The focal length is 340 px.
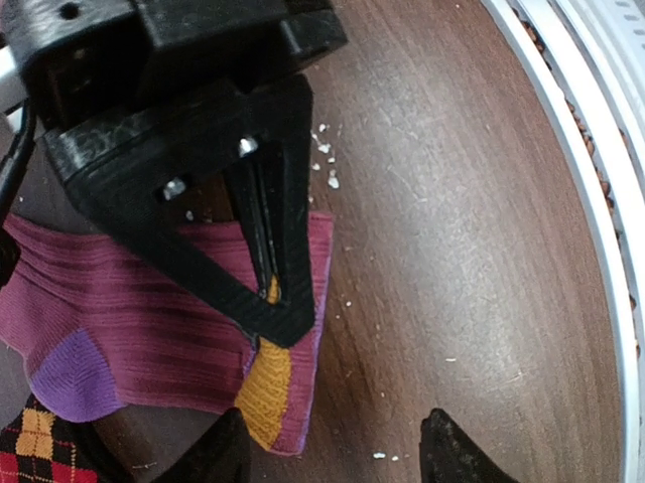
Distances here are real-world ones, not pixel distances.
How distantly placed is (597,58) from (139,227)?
219 millimetres

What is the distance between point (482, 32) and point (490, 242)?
103 mm

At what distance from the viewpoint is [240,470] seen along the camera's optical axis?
0.082 m

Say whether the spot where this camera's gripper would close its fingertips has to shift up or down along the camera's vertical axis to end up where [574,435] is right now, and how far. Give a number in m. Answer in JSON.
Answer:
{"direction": "down", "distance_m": 0.038}

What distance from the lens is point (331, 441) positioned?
127 mm

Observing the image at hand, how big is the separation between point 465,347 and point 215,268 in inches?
3.94

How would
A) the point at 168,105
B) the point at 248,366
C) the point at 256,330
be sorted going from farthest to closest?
the point at 248,366
the point at 256,330
the point at 168,105

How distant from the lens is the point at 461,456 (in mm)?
65

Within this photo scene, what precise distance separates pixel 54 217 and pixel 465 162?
0.201 m

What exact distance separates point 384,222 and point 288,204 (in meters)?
0.047

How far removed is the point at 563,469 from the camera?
0.121 m

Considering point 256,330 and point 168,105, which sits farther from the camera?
point 256,330

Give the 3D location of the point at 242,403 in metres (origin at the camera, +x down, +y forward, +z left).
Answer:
(0.059, 0.120, 0.035)

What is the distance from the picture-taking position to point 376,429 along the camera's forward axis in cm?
12.7

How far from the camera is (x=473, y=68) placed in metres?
0.130

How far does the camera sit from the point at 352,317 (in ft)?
0.423

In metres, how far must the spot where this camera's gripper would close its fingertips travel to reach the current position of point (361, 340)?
0.041

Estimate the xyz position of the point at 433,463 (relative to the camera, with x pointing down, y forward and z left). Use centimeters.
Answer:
(5.8, 7.8, -2.8)

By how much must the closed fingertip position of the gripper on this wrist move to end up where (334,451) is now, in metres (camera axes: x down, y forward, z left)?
(0.032, 0.034, 0.000)

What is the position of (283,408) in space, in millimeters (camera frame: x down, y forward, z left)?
(59, 118, 18)

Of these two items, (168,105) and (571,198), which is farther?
(571,198)

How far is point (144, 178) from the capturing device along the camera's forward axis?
62 mm

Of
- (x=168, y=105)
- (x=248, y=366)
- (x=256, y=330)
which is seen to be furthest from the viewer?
(x=248, y=366)

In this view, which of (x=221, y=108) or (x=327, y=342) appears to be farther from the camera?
(x=327, y=342)

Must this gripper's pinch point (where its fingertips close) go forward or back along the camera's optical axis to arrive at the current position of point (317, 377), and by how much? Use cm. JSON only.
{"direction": "forward", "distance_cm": 3.6}

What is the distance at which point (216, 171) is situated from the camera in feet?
0.245

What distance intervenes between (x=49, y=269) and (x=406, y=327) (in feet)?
0.568
